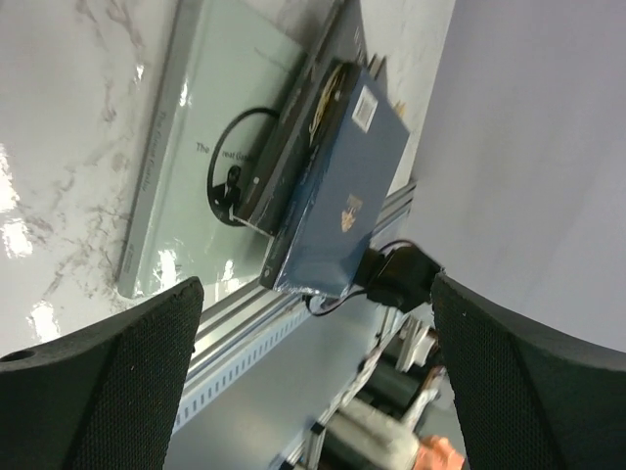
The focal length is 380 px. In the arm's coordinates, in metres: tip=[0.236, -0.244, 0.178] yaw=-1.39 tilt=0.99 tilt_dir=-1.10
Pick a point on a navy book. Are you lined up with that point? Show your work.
Navy book: pixel (320, 244)
Spot straight below the gripper: (79, 173)
Offset right in the picture ≈ 0.157 m
Offset up in the picture ≈ -0.125 m
Picture right, in the arm's axes = (cos(yaw), sin(yaw)) = (cos(-1.39), sin(-1.39)) = (0.180, -0.984)
Picture up, in the arm's axes = (-sin(yaw), cos(yaw)) = (0.984, 0.180)
Move = offset right × picture right + offset up × picture up = 0.157 × (0.180, -0.984) + (-0.125) × (0.984, 0.180) = (-0.095, -0.177) m
New position = tip + move = (0.236, -0.244) + (-0.095, -0.177) = (0.141, -0.421) m
Length of the move = √((-0.095)² + (-0.177)²) = 0.201 m
Lined up (within 0.02 m)? 0.201 ≥ 0.02, so no
